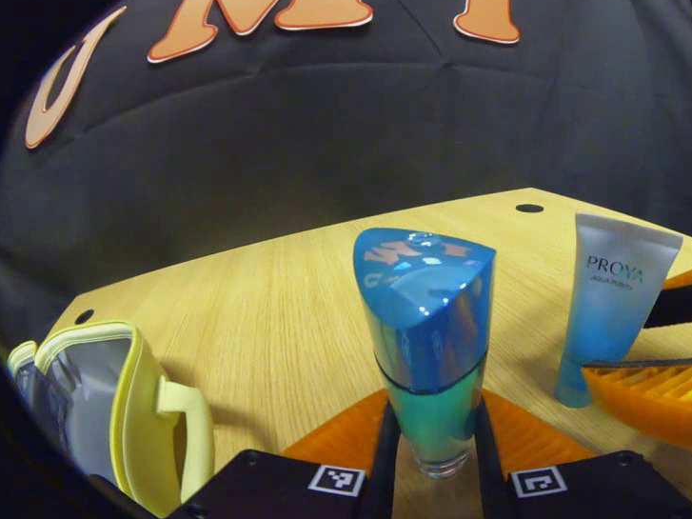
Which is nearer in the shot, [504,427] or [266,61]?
[504,427]

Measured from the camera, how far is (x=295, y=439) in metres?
0.172

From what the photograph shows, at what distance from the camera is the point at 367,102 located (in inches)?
18.24

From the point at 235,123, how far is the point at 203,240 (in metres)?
0.242

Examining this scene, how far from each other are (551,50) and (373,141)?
19.97 inches

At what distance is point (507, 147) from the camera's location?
56.8cm

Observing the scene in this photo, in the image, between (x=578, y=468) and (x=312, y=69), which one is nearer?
(x=578, y=468)

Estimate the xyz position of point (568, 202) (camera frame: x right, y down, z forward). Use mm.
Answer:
(433, -135, 477)

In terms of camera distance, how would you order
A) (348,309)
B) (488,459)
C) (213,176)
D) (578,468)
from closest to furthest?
(578,468), (488,459), (348,309), (213,176)

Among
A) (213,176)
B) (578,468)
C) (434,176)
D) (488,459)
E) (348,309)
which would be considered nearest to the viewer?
(578,468)

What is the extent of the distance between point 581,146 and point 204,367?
3.011 ft

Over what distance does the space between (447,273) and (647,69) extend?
0.851m

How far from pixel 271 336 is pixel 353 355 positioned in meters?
0.095

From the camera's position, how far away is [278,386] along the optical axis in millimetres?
224

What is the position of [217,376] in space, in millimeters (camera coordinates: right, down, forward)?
(-127, 117, 247)

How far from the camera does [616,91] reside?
0.418m

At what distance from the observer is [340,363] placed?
23.4 cm

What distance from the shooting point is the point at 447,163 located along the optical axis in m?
0.564

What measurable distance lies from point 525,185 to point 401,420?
74.0 centimetres

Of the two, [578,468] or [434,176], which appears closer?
[578,468]

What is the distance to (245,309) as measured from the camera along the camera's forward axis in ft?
1.155

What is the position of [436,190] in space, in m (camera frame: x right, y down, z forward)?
(0.181, -0.162, 0.595)

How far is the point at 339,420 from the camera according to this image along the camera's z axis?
0.111 m
